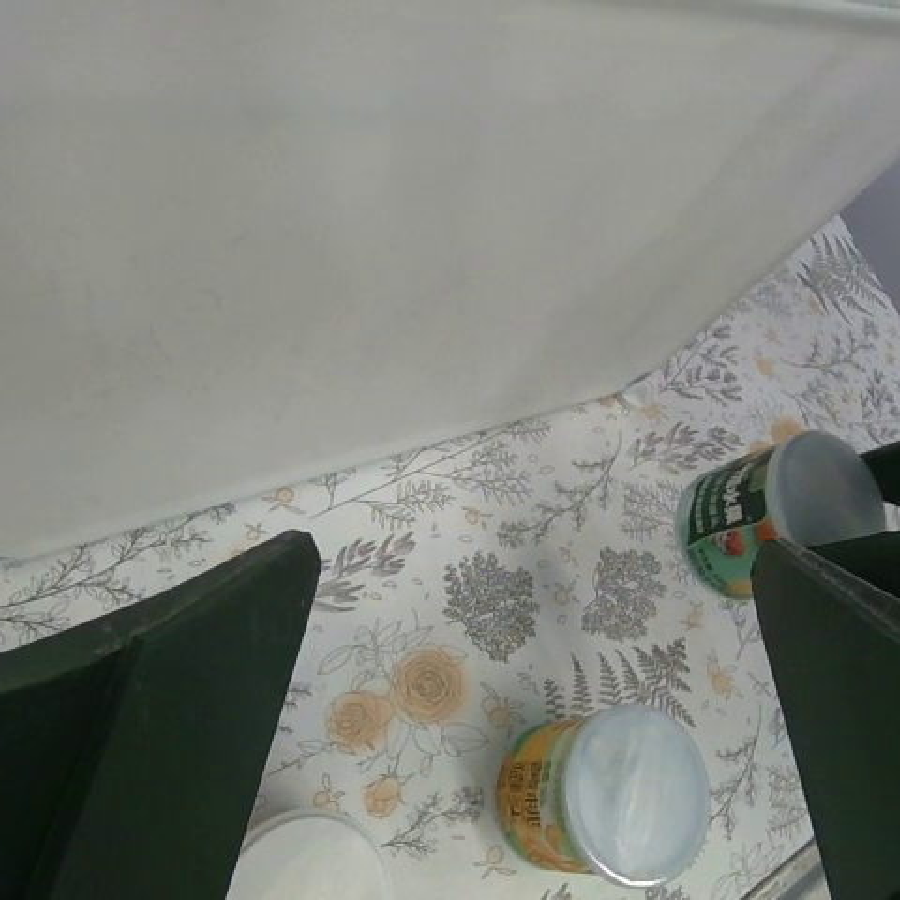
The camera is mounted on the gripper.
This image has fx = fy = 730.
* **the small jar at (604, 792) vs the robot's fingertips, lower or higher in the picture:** lower
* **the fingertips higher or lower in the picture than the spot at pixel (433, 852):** higher
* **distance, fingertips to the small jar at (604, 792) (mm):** 211
